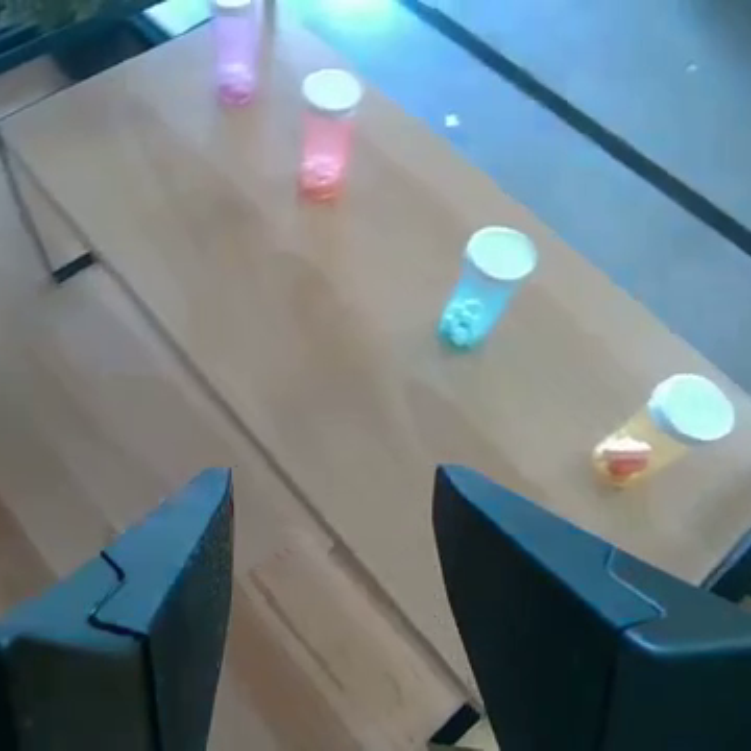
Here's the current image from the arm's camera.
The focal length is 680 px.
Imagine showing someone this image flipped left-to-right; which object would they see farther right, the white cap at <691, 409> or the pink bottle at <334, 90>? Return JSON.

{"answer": "the pink bottle"}

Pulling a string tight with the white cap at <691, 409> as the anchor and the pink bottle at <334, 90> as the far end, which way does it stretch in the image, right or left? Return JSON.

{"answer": "left"}

